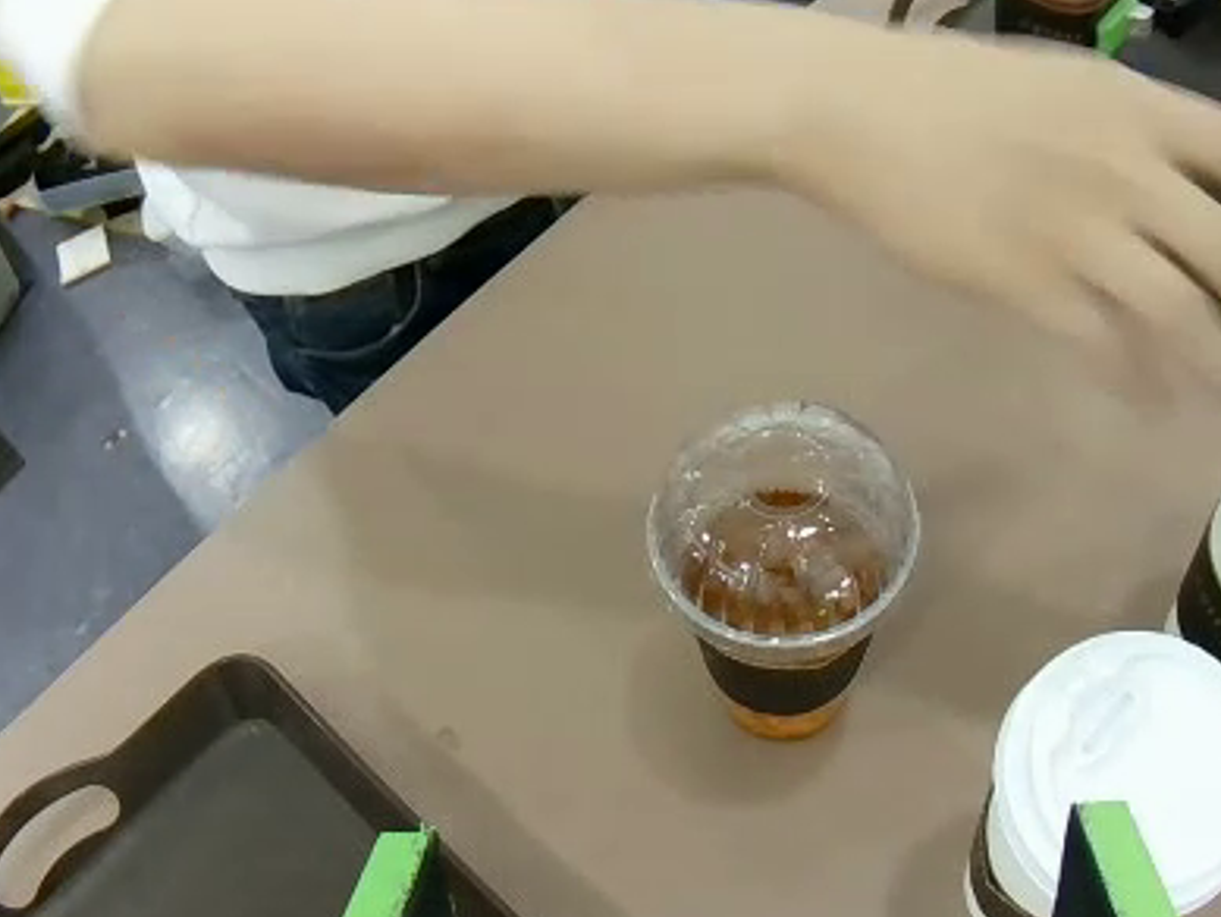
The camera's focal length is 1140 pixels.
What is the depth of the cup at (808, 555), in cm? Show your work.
Actual span ≈ 8.5 cm
Endpoints: (687, 623), (912, 497)
Span in the image = √((912 − 687)² + (623 − 497)²) = 258 px
Depth = focal length × actual span / span in the image = 1140 × 8.5 / 258 = 37.6 cm
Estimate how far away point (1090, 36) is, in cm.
52.9
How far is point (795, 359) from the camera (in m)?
0.59
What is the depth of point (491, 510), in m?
0.58
